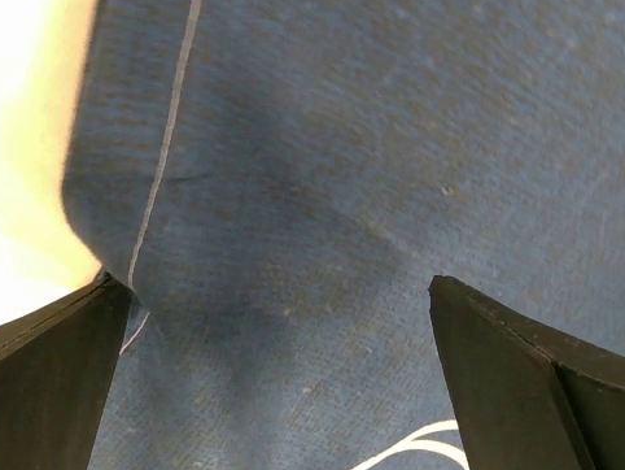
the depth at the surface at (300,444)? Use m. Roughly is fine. Maybe 0.19 metres.
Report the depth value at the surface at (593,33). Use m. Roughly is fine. 0.14 metres or so.
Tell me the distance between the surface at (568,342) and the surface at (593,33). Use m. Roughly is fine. It comes to 0.09 metres.
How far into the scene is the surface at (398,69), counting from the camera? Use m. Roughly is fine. The depth is 0.13 metres.
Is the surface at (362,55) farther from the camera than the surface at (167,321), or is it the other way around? Looks like the surface at (167,321).
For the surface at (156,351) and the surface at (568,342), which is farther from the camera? That would be the surface at (156,351).
